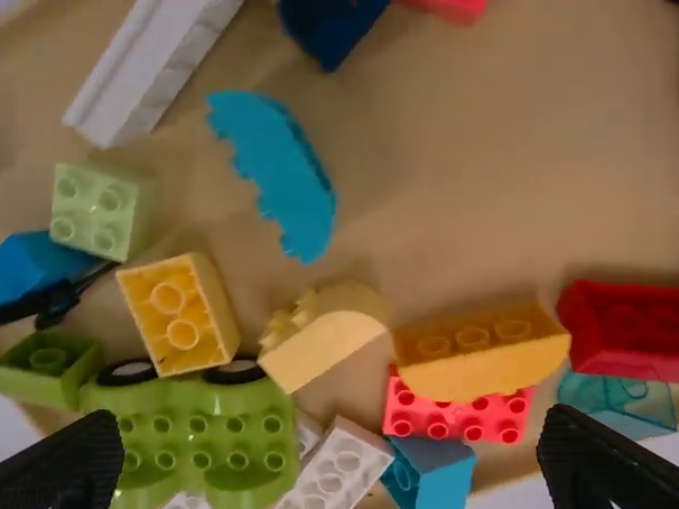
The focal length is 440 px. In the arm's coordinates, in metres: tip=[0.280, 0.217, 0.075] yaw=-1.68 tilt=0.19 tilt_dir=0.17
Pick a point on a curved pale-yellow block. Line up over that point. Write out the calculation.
Curved pale-yellow block: pixel (323, 333)
Spot straight below the gripper: (341, 315)
Offset right in the image ≈ -0.006 m
Offset up in the image ≈ -0.008 m
Image right, in the arm's axes = (cos(yaw), sin(yaw)) = (cos(-1.68), sin(-1.68)) = (-0.109, -0.994)
Image up, in the arm's axes = (-sin(yaw), cos(yaw)) = (0.994, -0.109)
Move = offset right * image right + offset up * image up = -0.006 * (-0.109, -0.994) + (-0.008) * (0.994, -0.109) = (-0.007, 0.007) m
New position = tip + move = (0.280, 0.217) + (-0.007, 0.007) = (0.273, 0.224) m
Distance to move = sqrt((-0.007)^2 + 0.007^2) = 0.010 m
Lined up before the move (within 0.02 m)? 0.010 < 0.02, so yes
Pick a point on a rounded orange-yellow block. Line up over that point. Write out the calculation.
Rounded orange-yellow block: pixel (478, 351)
Spot straight below the gripper: (341, 315)
Offset right in the image ≈ 0.052 m
Offset up in the image ≈ -0.014 m
Image right, in the arm's axes = (cos(yaw), sin(yaw)) = (cos(-1.68), sin(-1.68)) = (-0.109, -0.994)
Image up, in the arm's axes = (-sin(yaw), cos(yaw)) = (0.994, -0.109)
Move = offset right * image right + offset up * image up = 0.052 * (-0.109, -0.994) + (-0.014) * (0.994, -0.109) = (-0.020, -0.050) m
New position = tip + move = (0.280, 0.217) + (-0.020, -0.050) = (0.260, 0.167) m
Distance to move = sqrt((-0.020)^2 + (-0.050)^2) = 0.054 m
Lined up before the move (within 0.02 m)? 0.054 >= 0.02, so no
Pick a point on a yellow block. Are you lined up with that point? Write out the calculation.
Yellow block: pixel (180, 314)
Spot straight below the gripper: (341, 315)
Offset right in the image ≈ -0.065 m
Offset up in the image ≈ -0.005 m
Image right, in the arm's axes = (cos(yaw), sin(yaw)) = (cos(-1.68), sin(-1.68)) = (-0.109, -0.994)
Image up, in the arm's axes = (-sin(yaw), cos(yaw)) = (0.994, -0.109)
Move = offset right * image right + offset up * image up = -0.065 * (-0.109, -0.994) + (-0.005) * (0.994, -0.109) = (0.002, 0.065) m
New position = tip + move = (0.280, 0.217) + (0.002, 0.065) = (0.282, 0.282) m
Distance to move = sqrt(0.002^2 + 0.065^2) = 0.065 m
Lined up (within 0.02 m)? 0.065 >= 0.02, so no
